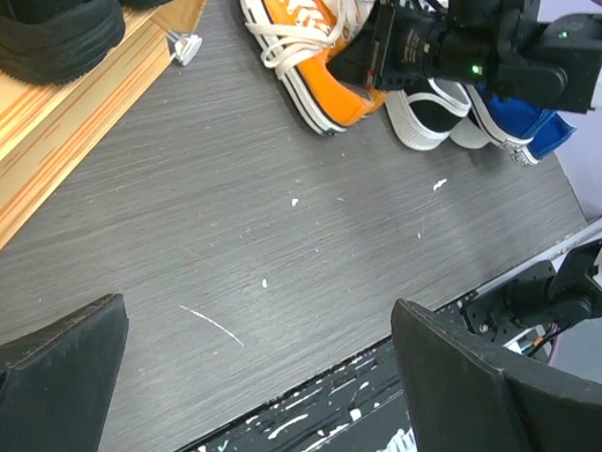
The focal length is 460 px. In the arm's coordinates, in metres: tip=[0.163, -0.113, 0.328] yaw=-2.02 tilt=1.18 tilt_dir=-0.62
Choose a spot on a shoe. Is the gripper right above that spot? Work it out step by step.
Shoe: at (45, 28)
Going straight down, the gripper lands at: (133, 348)
Gap right in the image ≈ -0.091 m
Gap up in the image ≈ 0.170 m
Image right, in the arm's axes = (cos(yaw), sin(yaw)) = (cos(-2.02), sin(-2.02)) = (-0.434, -0.901)
Image up, in the arm's axes = (-sin(yaw), cos(yaw)) = (0.901, -0.434)
Move = gap right × image right + gap up × image up = -0.091 × (-0.434, -0.901) + 0.170 × (0.901, -0.434) = (0.193, 0.008) m
Target = tip + move = (0.163, -0.113) + (0.193, 0.008) = (0.356, -0.105) m
Distance to move = √(0.193² + 0.008²) = 0.193 m
Lined up (within 0.02 m)? 0.193 ≥ 0.02, so no
